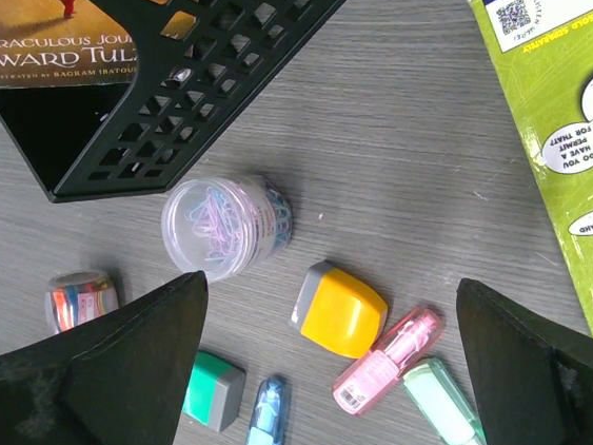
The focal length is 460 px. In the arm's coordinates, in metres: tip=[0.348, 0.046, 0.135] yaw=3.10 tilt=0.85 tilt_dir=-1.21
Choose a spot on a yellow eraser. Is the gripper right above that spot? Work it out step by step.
Yellow eraser: pixel (339, 314)
Spot straight below the gripper: (418, 240)
Error right in the image ≈ -0.040 m
Error up in the image ≈ -0.043 m
Image right, in the arm's axes = (cos(yaw), sin(yaw)) = (cos(3.10), sin(3.10)) = (-0.999, 0.042)
Image up, in the arm's axes = (-sin(yaw), cos(yaw)) = (-0.042, -0.999)
Move = error right × image right + error up × image up = -0.040 × (-0.999, 0.042) + (-0.043) × (-0.042, -0.999) = (0.042, 0.041) m
New position = tip + move = (0.348, 0.046) + (0.042, 0.041) = (0.390, 0.087) m
Distance to move = √(0.042² + 0.041²) = 0.059 m
Lined up (within 0.02 m)? 0.059 ≥ 0.02, so no
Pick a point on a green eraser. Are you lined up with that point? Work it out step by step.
Green eraser: pixel (215, 388)
Spot straight below the gripper: (418, 240)
Error right in the image ≈ -0.135 m
Error up in the image ≈ -0.109 m
Image right, in the arm's axes = (cos(yaw), sin(yaw)) = (cos(3.10), sin(3.10)) = (-0.999, 0.042)
Image up, in the arm's axes = (-sin(yaw), cos(yaw)) = (-0.042, -0.999)
Move = error right × image right + error up × image up = -0.135 × (-0.999, 0.042) + (-0.109) × (-0.042, -0.999) = (0.139, 0.103) m
New position = tip + move = (0.348, 0.046) + (0.139, 0.103) = (0.487, 0.149) m
Distance to move = √(0.139² + 0.103²) = 0.173 m
Lined up (within 0.02 m)? 0.173 ≥ 0.02, so no
